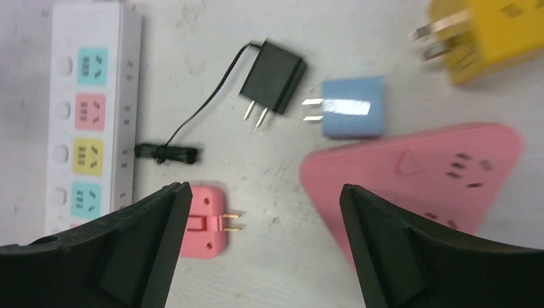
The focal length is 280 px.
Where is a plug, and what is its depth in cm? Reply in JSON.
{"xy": [352, 101], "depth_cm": 19.5}
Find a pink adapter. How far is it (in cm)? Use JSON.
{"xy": [206, 229], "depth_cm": 24.8}
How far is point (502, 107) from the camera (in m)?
0.191
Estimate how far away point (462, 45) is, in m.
0.163
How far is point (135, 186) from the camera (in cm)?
28.8
